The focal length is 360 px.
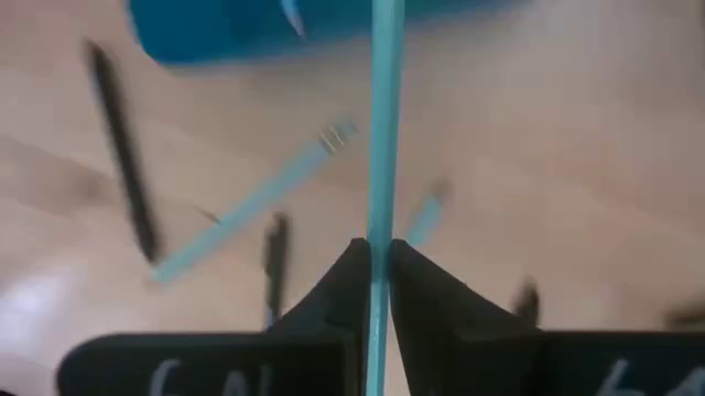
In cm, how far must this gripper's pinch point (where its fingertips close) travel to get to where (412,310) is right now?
2.8

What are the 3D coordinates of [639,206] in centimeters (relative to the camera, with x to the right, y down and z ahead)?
(16.5, 0.6, 20.1)

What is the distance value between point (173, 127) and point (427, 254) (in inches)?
7.20

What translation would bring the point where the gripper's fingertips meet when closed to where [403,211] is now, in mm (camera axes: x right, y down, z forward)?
(22, -9, 113)

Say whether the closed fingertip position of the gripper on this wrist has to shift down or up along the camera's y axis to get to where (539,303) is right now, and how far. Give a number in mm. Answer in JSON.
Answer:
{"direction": "down", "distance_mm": 49}

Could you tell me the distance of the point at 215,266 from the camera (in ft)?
0.824

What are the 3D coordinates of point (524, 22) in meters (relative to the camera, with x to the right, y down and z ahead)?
(0.091, -0.091, 0.185)

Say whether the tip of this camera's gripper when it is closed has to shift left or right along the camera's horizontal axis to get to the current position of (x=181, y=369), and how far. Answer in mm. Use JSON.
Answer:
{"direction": "left", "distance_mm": 27}

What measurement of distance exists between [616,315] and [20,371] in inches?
18.38

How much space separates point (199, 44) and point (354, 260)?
0.501ft

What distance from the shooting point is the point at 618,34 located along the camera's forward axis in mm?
180

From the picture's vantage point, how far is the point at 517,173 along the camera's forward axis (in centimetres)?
20.6

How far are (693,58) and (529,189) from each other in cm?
9.9

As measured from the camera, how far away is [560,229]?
0.211 m

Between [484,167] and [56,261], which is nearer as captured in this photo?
[484,167]

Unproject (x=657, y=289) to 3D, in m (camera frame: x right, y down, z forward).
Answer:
(0.185, 0.056, 0.212)

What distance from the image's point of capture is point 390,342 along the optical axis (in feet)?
0.814

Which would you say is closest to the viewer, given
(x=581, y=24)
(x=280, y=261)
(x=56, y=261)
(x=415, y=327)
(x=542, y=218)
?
(x=415, y=327)

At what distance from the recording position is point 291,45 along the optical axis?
20.3cm

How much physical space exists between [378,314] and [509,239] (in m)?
0.146

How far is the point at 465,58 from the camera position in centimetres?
19.4

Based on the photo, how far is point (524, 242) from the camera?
0.216 m

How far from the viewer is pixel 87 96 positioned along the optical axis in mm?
230

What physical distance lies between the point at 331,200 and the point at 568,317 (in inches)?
6.65

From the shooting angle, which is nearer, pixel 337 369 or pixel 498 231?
pixel 337 369

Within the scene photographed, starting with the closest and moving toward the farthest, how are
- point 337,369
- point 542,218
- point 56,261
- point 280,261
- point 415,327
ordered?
point 337,369, point 415,327, point 542,218, point 280,261, point 56,261

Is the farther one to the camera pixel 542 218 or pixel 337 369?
pixel 542 218
